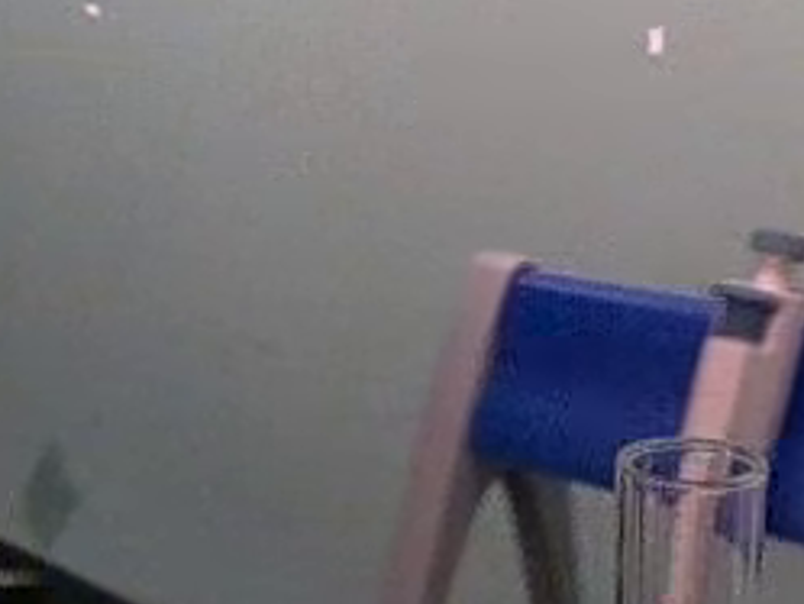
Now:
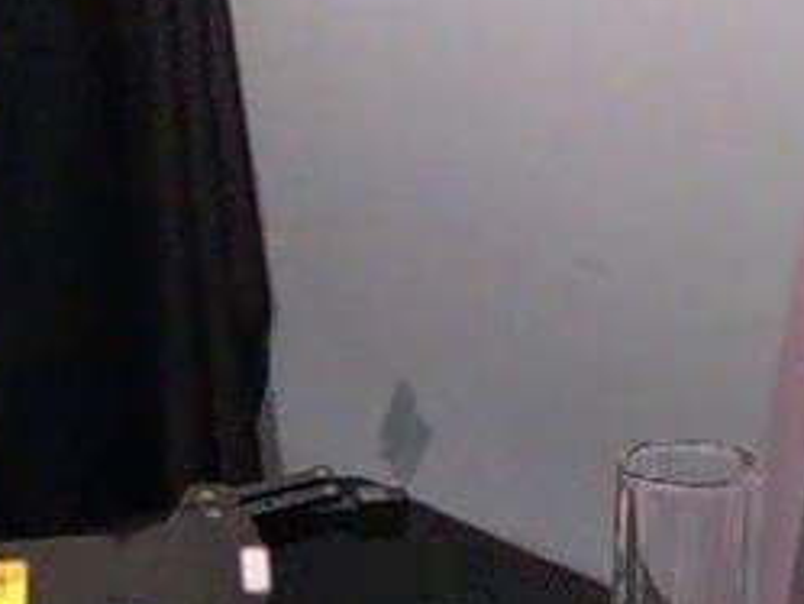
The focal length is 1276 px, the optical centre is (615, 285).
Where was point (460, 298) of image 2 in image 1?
[119, 366]
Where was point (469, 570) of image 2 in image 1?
out of view
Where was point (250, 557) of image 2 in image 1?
out of view
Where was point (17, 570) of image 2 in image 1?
out of view
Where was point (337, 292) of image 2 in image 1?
out of view
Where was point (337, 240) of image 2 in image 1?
out of view
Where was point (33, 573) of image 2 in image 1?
out of view
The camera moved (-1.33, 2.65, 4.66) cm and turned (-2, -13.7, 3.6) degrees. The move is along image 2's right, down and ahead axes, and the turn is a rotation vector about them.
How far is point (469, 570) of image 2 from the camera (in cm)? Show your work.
Match in image 1: out of view, so can't triangulate
Depth by eye ≈ 75.6 cm
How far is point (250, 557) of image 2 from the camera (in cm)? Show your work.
Match in image 1: out of view, so can't triangulate
Depth by eye ≈ 41.1 cm
